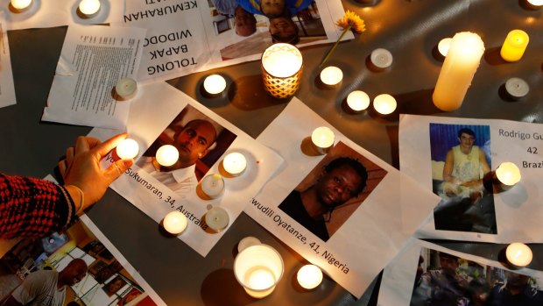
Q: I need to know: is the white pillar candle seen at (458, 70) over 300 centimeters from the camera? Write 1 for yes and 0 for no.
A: 0
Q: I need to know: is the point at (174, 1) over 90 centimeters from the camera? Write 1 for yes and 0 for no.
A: 1
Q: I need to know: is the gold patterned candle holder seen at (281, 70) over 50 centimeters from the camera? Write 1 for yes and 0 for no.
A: 1
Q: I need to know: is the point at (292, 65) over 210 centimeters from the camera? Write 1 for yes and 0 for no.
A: 0
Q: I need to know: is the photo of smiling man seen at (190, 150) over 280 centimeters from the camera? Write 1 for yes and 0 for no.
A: 0
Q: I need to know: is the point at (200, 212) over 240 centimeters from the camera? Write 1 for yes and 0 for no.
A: 0
